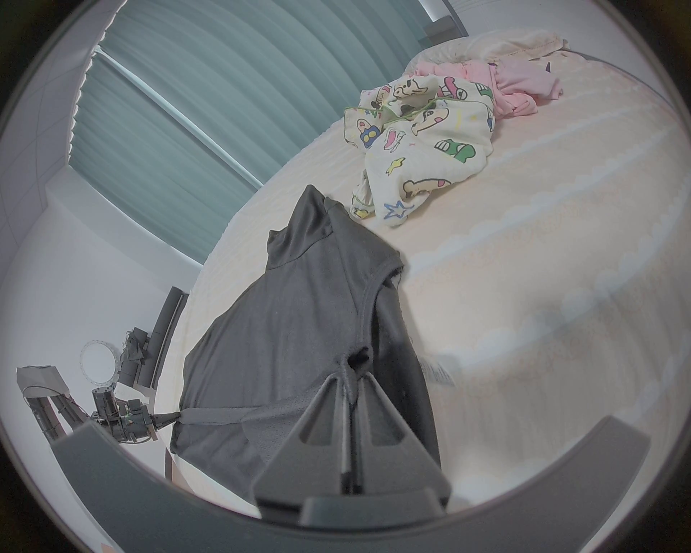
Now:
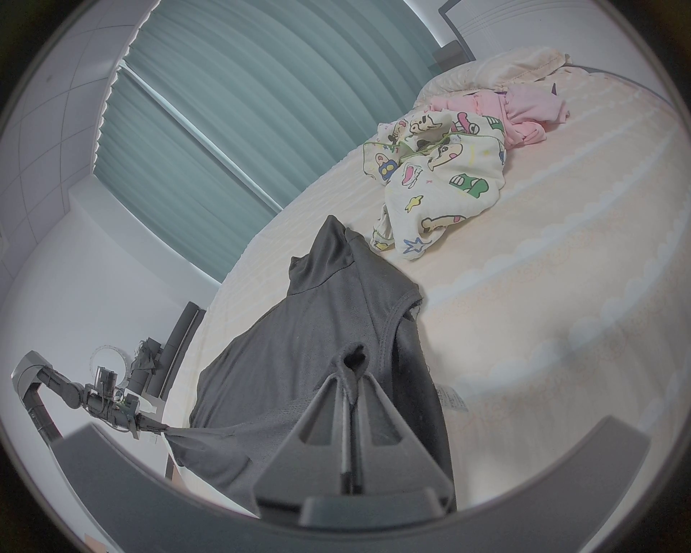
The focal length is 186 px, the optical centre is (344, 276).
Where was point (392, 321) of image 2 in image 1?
[371, 290]
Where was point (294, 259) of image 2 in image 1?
[272, 233]
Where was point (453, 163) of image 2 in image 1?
[438, 127]
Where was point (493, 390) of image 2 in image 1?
[481, 363]
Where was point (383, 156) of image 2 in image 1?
[364, 122]
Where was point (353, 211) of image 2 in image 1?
[334, 181]
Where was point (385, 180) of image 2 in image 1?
[367, 147]
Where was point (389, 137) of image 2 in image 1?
[372, 103]
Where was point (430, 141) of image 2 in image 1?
[415, 107]
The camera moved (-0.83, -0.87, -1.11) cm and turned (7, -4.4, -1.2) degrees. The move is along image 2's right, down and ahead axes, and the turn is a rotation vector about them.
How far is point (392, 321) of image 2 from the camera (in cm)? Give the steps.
Match in image 1: (371, 290)
Lens distortion: small
Corrected for the turn = (371, 290) rotated by (-7, 4.4, 1.2) degrees = (386, 314)
Shift in y = 314 − 321 = -7 px, too small to triangulate
Depth ≈ 14.3 cm
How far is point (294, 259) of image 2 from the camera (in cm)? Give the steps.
Match in image 1: (272, 233)
Lens distortion: small
Corrected for the turn = (272, 233) rotated by (-7, 4.4, 1.2) degrees = (290, 256)
Shift in x = 290 − 294 = -4 px, too small to triangulate
Depth ≈ 35.6 cm
